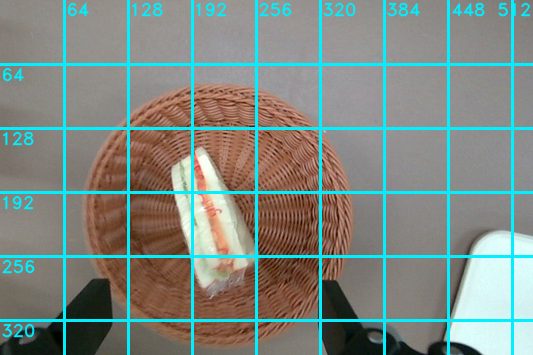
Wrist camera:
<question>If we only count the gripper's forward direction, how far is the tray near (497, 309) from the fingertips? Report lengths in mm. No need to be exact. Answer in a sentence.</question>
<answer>Only counting the approach direction, the tray near (497, 309) is forward of the fingertip plane by 253 millimeters.</answer>
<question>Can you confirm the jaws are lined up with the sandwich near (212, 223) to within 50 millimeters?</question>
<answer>yes</answer>
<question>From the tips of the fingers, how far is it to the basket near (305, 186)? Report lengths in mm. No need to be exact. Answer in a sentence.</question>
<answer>Measured at the fingertips, my distance to the basket near (305, 186) is 273 millimeters.</answer>
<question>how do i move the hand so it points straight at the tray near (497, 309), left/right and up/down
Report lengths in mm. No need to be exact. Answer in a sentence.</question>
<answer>The gripper is lined up with the tray near (497, 309) once it moves 332 millimeters right and 164 millimeters down.</answer>
